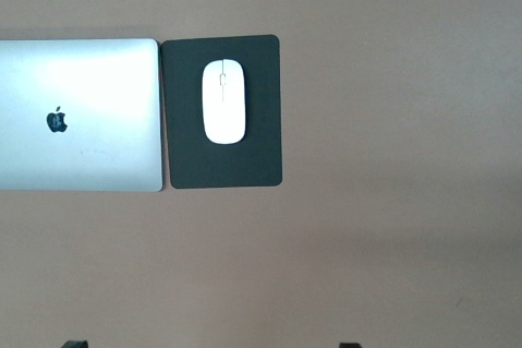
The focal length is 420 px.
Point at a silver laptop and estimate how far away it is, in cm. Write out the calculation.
Position in the image: (60, 115)
Edge pixels: (53, 41), (55, 189)
Span in the image = √((55 - 53)² + (189 - 41)²) = 148 px
Physical span ≈ 21.1 cm
Depth = focal length × physical span / span in the image = 420 × 21.1 / 148 = 59.9 cm
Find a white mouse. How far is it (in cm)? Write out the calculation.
Position in the image: (222, 74)
Edge pixels: (222, 60), (225, 143)
Span in the image = √((225 - 222)² + (143 - 60)²) = 83 px
Physical span ≈ 11.3 cm
Depth = focal length × physical span / span in the image = 420 × 11.3 / 83 = 57.2 cm
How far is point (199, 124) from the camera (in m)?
0.60
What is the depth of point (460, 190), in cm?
60.5
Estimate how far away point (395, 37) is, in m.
0.56
